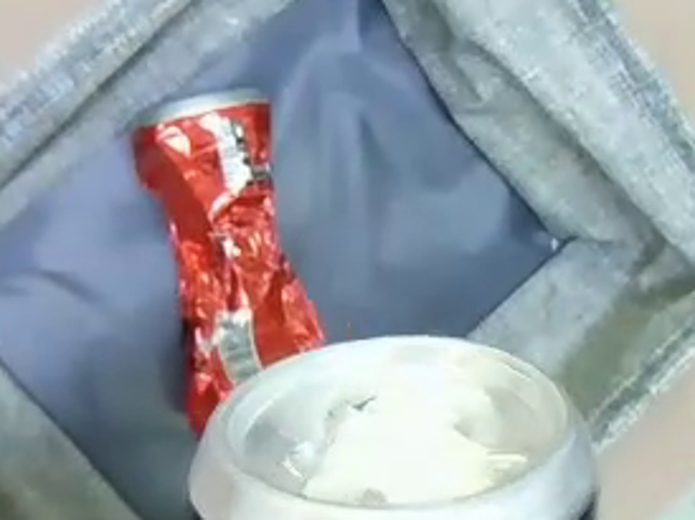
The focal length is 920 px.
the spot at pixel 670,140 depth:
32.5 cm.
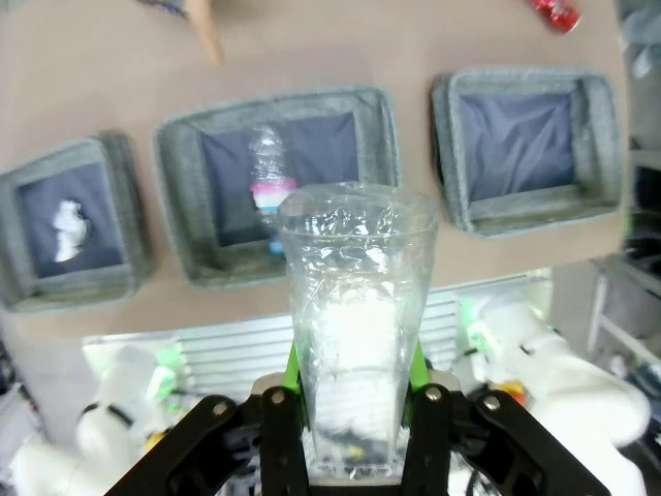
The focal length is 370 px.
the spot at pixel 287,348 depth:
74.2 cm.
